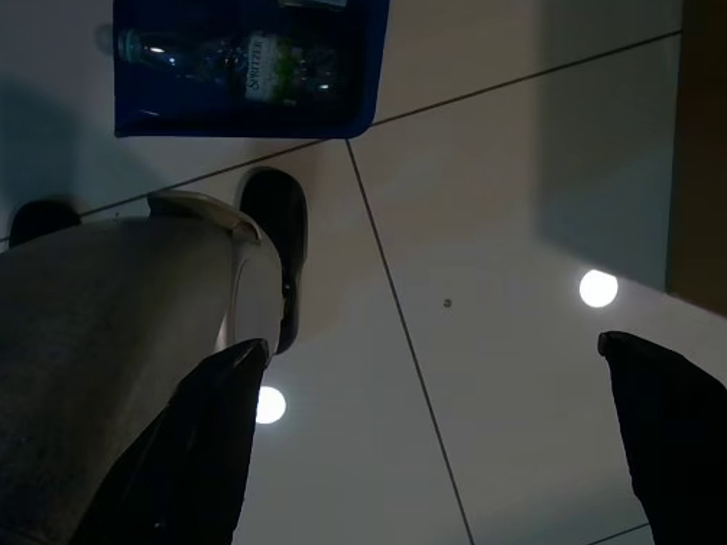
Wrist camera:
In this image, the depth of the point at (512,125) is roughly 597 millimetres.
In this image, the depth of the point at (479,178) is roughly 603 millimetres.
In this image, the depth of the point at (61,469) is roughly 108 millimetres.
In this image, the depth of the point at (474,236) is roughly 616 millimetres.
